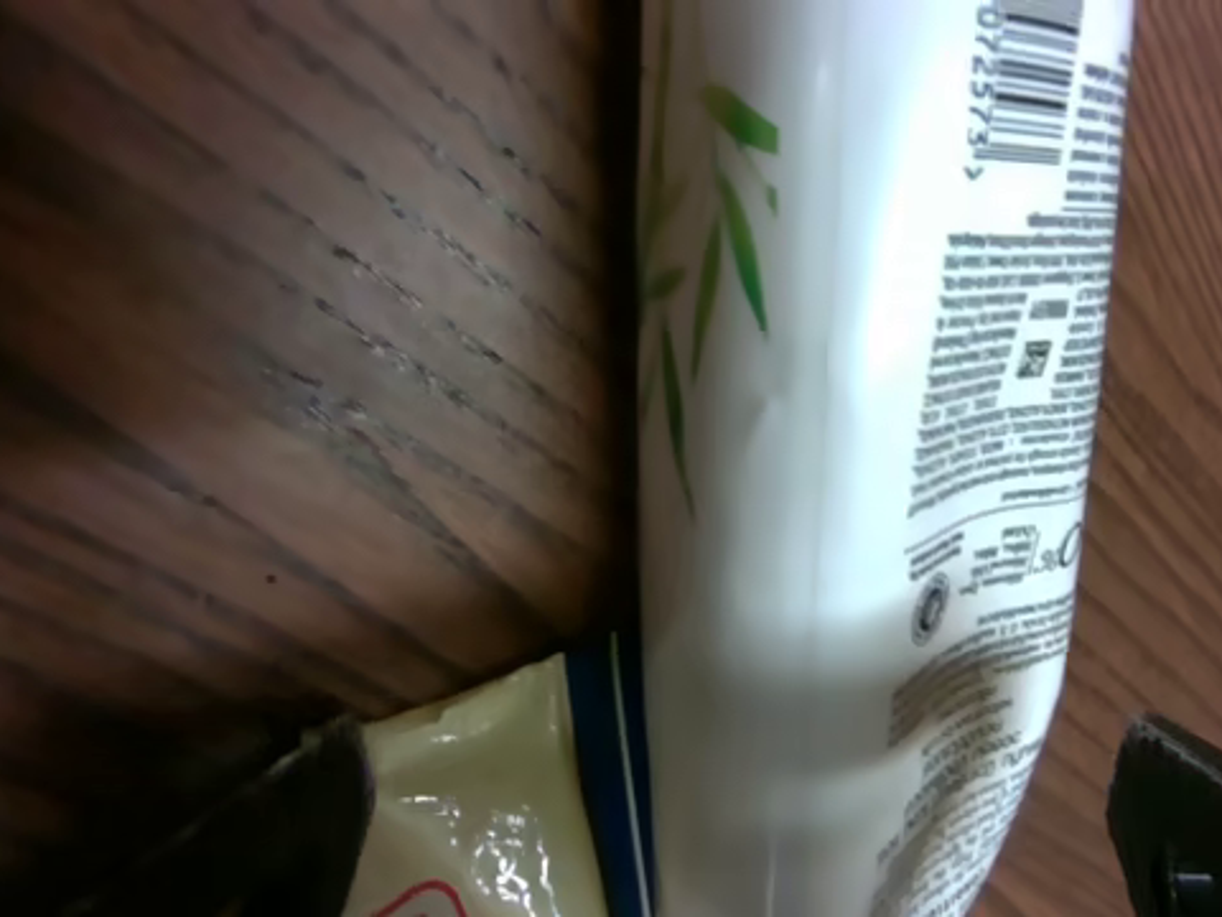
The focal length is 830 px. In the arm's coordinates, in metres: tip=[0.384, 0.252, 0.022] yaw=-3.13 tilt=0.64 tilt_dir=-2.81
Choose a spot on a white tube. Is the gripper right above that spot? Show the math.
White tube: pixel (879, 136)
Where the gripper would land: (732, 758)
Offset right in the picture ≈ 0.002 m
Offset up in the picture ≈ 0.066 m
Picture right, in the arm's axes = (cos(yaw), sin(yaw)) = (cos(-3.13), sin(-3.13)) = (-1.000, -0.012)
Picture up, in the arm's axes = (-sin(yaw), cos(yaw)) = (0.012, -1.000)
Move = offset right × picture right + offset up × picture up = 0.002 × (-1.000, -0.012) + 0.066 × (0.012, -1.000) = (-0.001, -0.066) m
New position = tip + move = (0.384, 0.252) + (-0.001, -0.066) = (0.383, 0.186) m
Length of the move = √((-0.001)² + (-0.066)²) = 0.066 m
Lined up (within 0.02 m)? 0.066 ≥ 0.02, so no
